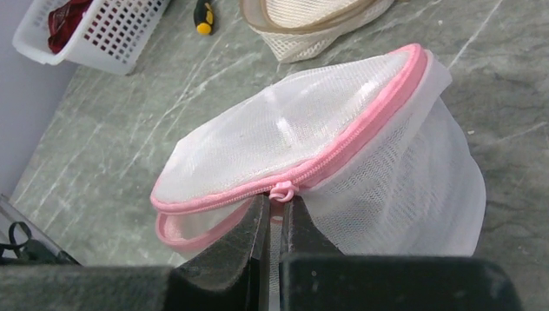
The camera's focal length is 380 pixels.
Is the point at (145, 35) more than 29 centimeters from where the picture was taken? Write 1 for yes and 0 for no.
1
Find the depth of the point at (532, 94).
approximately 25.0 centimeters
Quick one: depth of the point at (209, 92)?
approximately 46.6 centimeters
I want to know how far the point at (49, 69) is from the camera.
approximately 72.6 centimeters
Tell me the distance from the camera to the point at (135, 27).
approximately 57.3 centimeters
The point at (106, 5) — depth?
approximately 52.0 centimeters
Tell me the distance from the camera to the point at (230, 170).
approximately 16.0 centimeters
